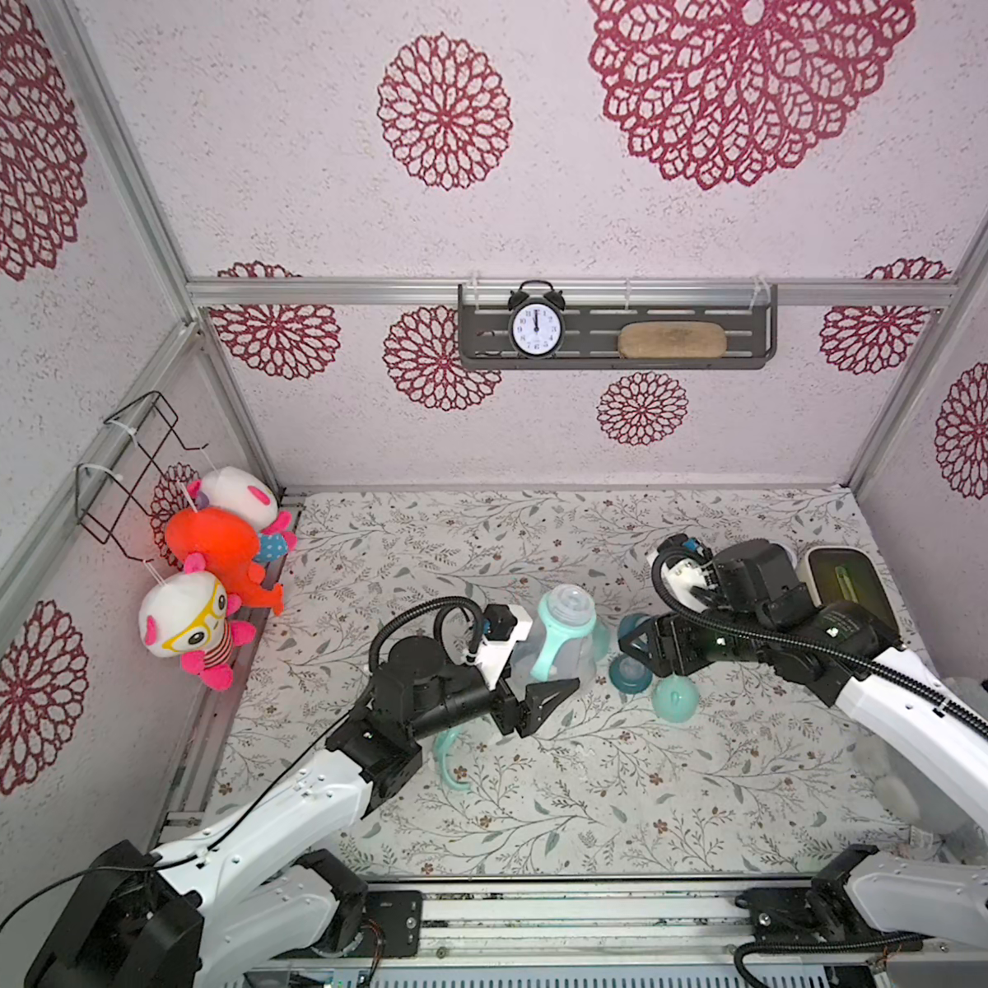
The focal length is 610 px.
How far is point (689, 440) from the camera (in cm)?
120.4
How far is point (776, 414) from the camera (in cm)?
115.3
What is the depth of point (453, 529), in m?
1.173
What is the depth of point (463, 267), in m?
0.931
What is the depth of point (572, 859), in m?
0.808
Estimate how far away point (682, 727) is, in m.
0.921
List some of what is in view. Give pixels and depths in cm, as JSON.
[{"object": "wooden brush", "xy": [636, 340], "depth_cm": 92.2}, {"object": "white plush red striped outfit", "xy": [188, 612], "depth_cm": 82.3}, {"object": "black alarm clock", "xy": [537, 321], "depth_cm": 91.2}, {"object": "orange plush toy", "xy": [224, 538], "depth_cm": 90.8}, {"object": "black wire basket", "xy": [117, 494], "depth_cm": 77.1}, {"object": "white plush blue polka-dot outfit", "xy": [237, 492], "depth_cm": 95.5}]
